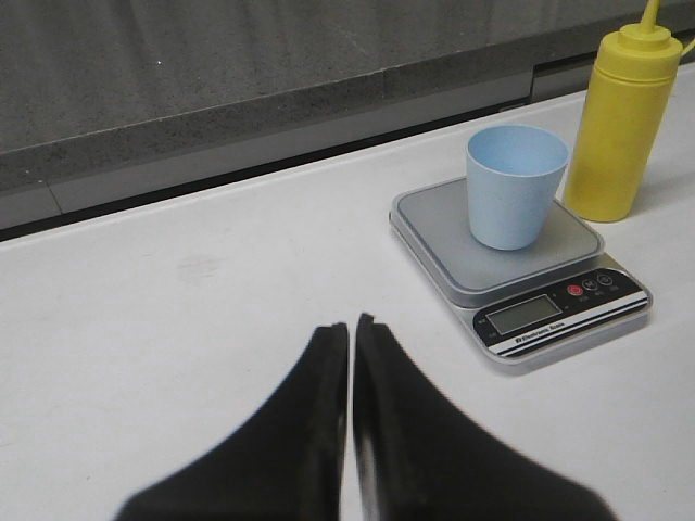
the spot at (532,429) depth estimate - 0.36 m
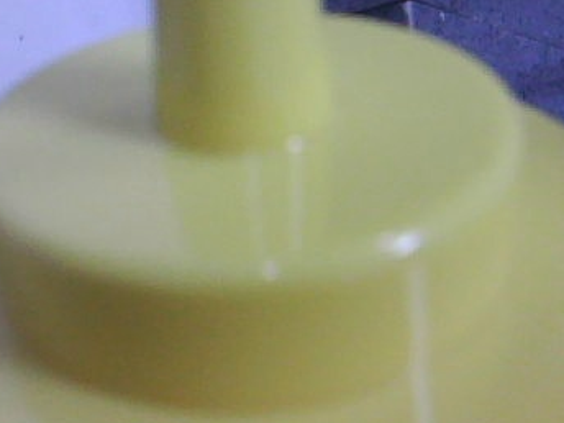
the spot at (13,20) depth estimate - 0.28 m
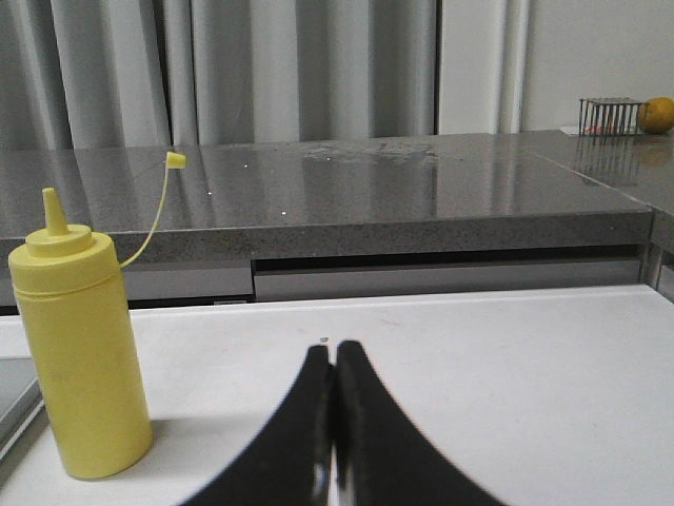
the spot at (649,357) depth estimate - 0.48 m
